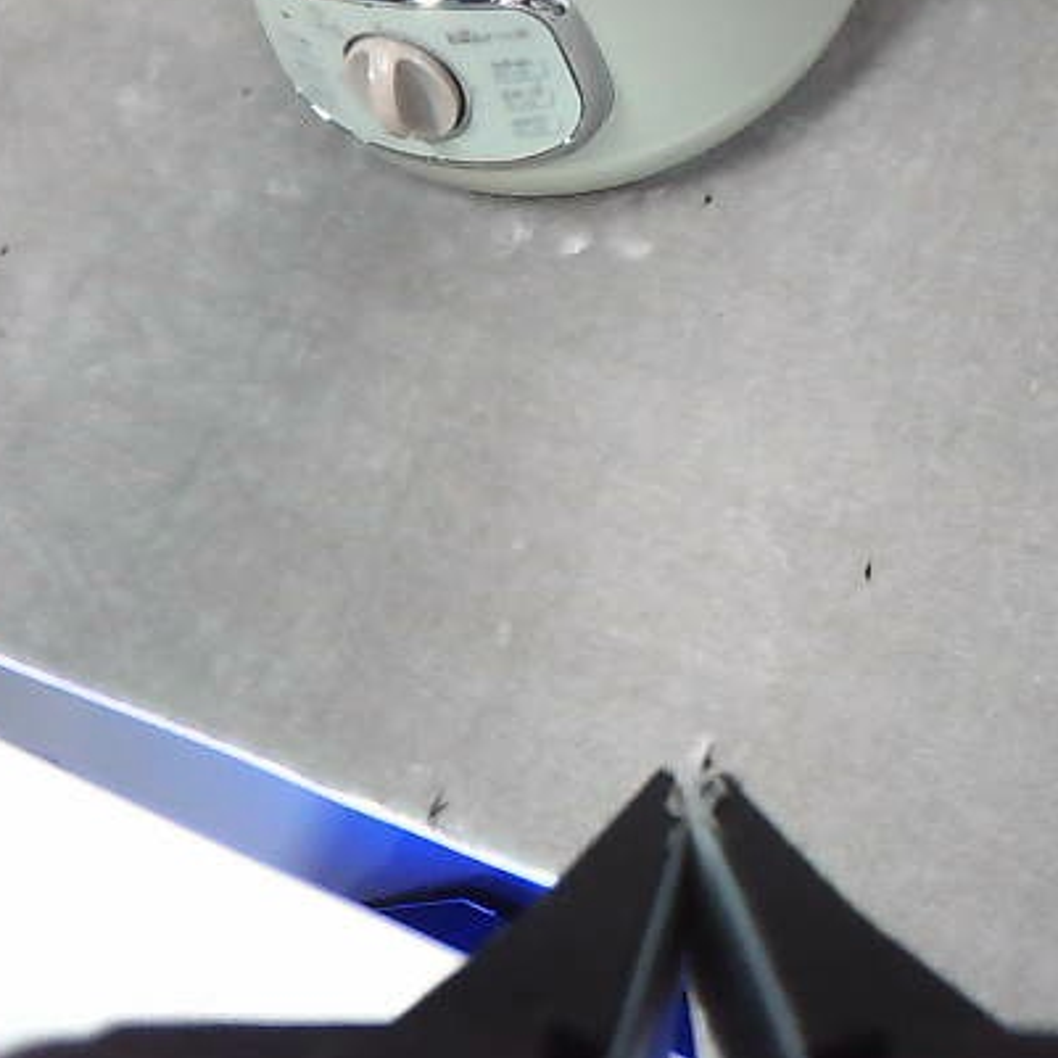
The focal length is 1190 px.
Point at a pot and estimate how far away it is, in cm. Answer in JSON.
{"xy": [708, 43], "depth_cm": 39.2}
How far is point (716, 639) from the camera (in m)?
0.391
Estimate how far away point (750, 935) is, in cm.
9.1
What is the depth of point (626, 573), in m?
0.404
